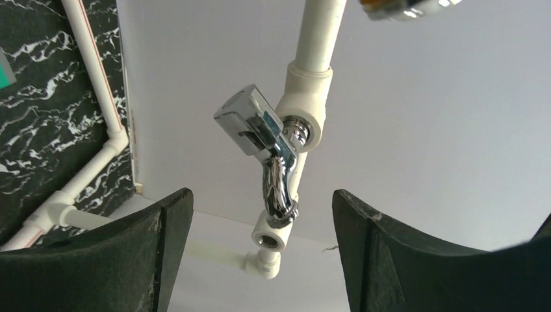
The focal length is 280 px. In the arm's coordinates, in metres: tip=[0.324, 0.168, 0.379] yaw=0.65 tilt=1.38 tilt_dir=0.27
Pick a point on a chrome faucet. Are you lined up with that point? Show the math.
Chrome faucet: at (268, 138)
Spot straight below the gripper: (261, 192)
Gap right in the image ~ 0.028 m
Gap up in the image ~ 0.007 m
Image right, in the arm's axes = (cos(yaw), sin(yaw)) = (cos(0.65), sin(0.65)) = (0.796, 0.605)
Image up, in the arm's axes = (-sin(yaw), cos(yaw)) = (-0.605, 0.796)
Move = gap right * image right + gap up * image up = 0.028 * (0.796, 0.605) + 0.007 * (-0.605, 0.796) = (0.018, 0.023) m
Goal = tip + move = (0.324, 0.168) + (0.018, 0.023) = (0.342, 0.191) m
Length of the move = sqrt(0.018**2 + 0.023**2) = 0.029 m
Lined up (within 0.02 m)? 0.029 >= 0.02, so no
